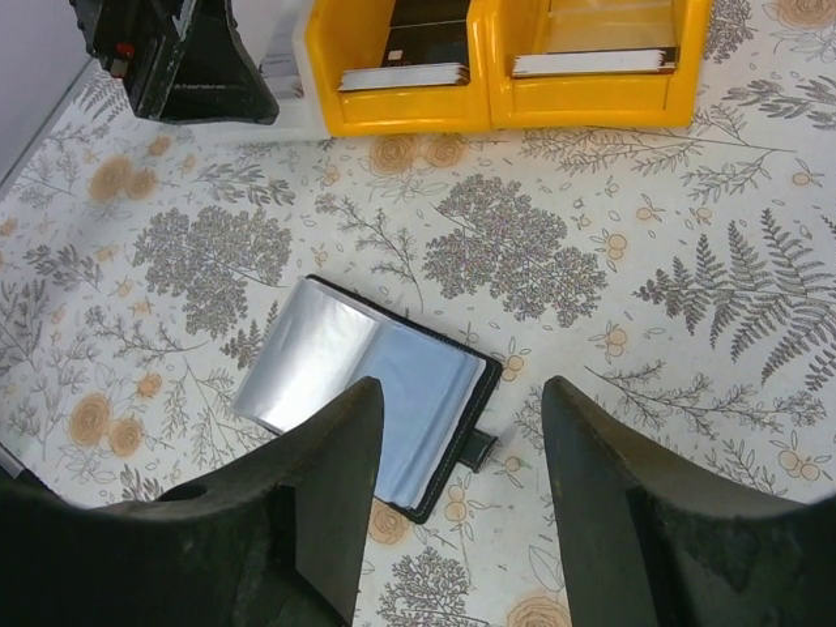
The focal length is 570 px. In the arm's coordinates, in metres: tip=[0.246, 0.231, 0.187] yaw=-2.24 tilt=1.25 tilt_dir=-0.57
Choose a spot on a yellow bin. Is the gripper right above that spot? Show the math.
Yellow bin: at (399, 105)
Where the gripper would land: (563, 463)
Error right in the image ≈ -0.085 m
Error up in the image ≈ 0.228 m
Image right, in the arm's axes = (cos(yaw), sin(yaw)) = (cos(-2.24), sin(-2.24)) = (-0.620, -0.784)
Image up, in the arm's axes = (-sin(yaw), cos(yaw)) = (0.784, -0.620)
Move = error right × image right + error up × image up = -0.085 × (-0.620, -0.784) + 0.228 × (0.784, -0.620) = (0.231, -0.075) m
Goal = tip + move = (0.246, 0.231) + (0.231, -0.075) = (0.477, 0.156) m
Length of the move = √(0.231² + (-0.075)²) = 0.243 m
Lined up (within 0.02 m)? 0.243 ≥ 0.02, so no
